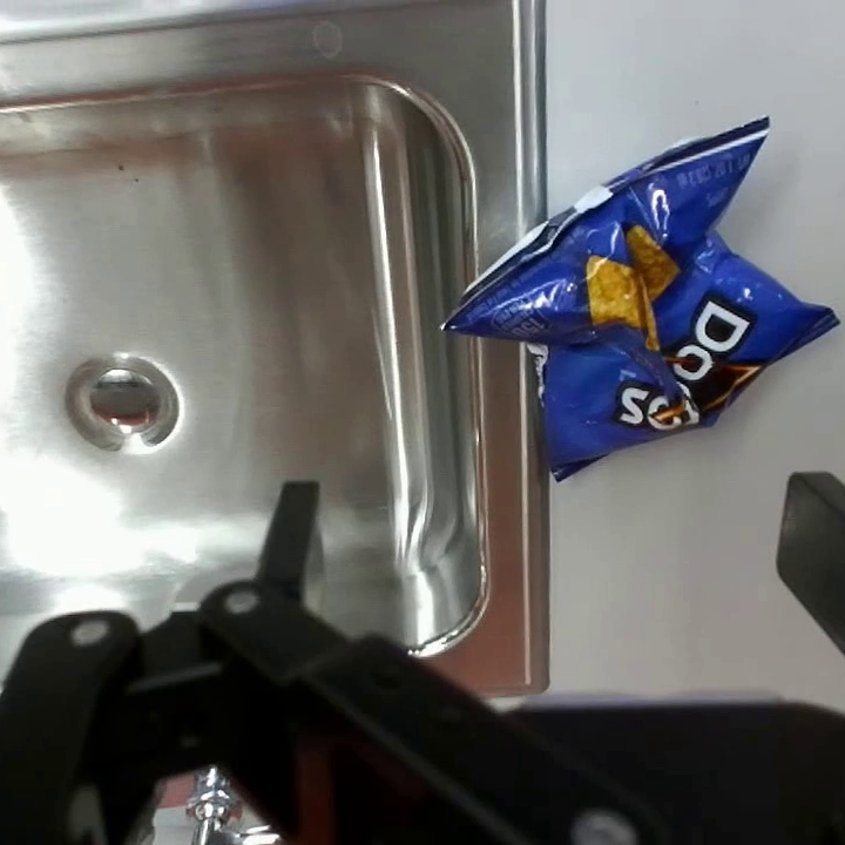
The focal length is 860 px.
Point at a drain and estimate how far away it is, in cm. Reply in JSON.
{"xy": [119, 394], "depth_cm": 51.3}
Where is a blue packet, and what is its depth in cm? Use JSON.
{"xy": [735, 320], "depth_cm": 35.6}
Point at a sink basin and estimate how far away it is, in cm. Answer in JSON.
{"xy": [56, 259], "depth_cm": 47.6}
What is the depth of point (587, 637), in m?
0.48
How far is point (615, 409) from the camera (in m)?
0.38
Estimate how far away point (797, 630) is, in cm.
47.6
